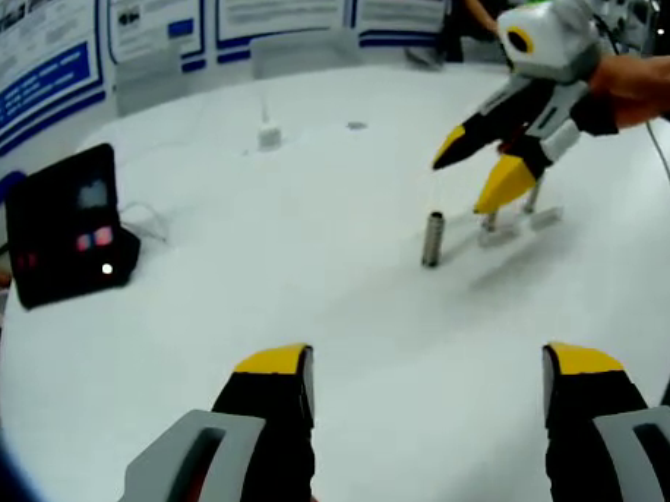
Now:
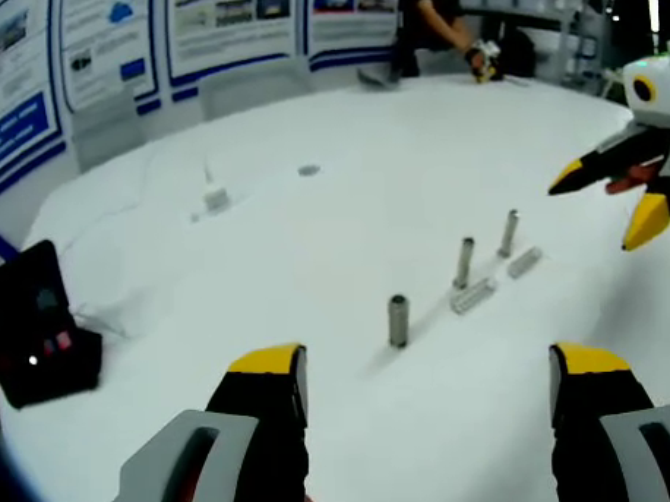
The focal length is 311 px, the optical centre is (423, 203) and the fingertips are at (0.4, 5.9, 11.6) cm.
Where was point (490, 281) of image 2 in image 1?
[514, 228]
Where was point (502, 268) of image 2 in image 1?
[526, 220]
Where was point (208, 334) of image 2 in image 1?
[250, 246]
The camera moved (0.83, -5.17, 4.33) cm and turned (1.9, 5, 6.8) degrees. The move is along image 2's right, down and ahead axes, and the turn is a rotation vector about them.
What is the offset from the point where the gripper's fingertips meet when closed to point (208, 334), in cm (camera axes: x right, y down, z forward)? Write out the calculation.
Match in image 1: (250, 246)
Lens distortion: too large to triangulate
Depth ≈ 22.1 cm
Right of the camera ≈ -20.1 cm
Down from the camera ≈ 12.3 cm
From the fingertips = (right, down, depth) - fingertips = (-20.1, 12.3, 22.1) - (0.4, 5.9, 11.6) = (-20.5, 6.4, 10.5) cm
Between the fingers? no
